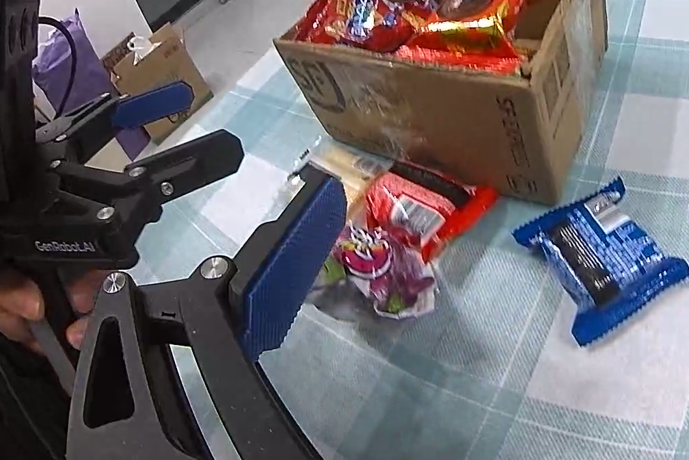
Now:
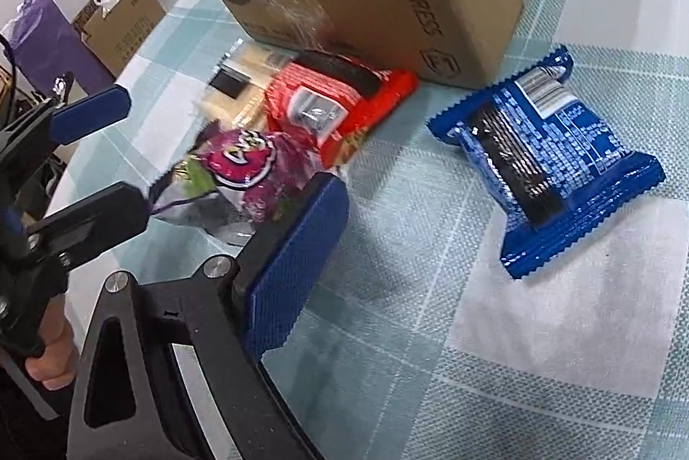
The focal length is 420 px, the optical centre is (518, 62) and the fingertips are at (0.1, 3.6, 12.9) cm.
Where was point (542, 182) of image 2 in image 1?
[606, 277]
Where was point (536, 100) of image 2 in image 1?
[601, 220]
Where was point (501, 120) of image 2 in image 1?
[575, 233]
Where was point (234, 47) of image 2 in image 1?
[315, 143]
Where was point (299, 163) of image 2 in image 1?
[402, 257]
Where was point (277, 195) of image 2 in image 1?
[393, 283]
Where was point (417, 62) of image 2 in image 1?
[501, 183]
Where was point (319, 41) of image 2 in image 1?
[409, 155]
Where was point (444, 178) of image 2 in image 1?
[522, 273]
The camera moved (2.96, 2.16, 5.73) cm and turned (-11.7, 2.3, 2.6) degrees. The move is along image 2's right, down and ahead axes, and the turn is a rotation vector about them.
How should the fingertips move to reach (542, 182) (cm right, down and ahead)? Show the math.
Match in image 1: (606, 277)
Lens distortion: too large to triangulate
Depth ≈ 13.7 cm
Right of the camera = (x − centre x) × depth / focal length = (542 − 518) × 13.7 / 420 = 0.8 cm
Down from the camera = (y − centre y) × depth / focal length = (182 − 62) × 13.7 / 420 = 3.9 cm
Offset = (right, down, depth) − fingertips = (0.8, 3.9, 13.7) − (0.1, 3.6, 12.9) = (0.7, 0.3, 0.8) cm
If I closed now, would that point be between the fingertips? maybe
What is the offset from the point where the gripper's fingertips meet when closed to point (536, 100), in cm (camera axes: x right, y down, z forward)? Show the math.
Match in image 1: (601, 220)
Lens distortion: too large to triangulate
Depth ≈ 15.8 cm
Right of the camera = (x − centre x) × depth / focal length = (536 − 518) × 15.8 / 420 = 0.7 cm
Down from the camera = (y − centre y) × depth / focal length = (100 − 62) × 15.8 / 420 = 1.4 cm
Offset = (right, down, depth) − fingertips = (0.7, 1.4, 15.8) − (0.1, 3.6, 12.9) = (0.6, -2.2, 2.9) cm
If I closed now, would that point be between the fingertips? no
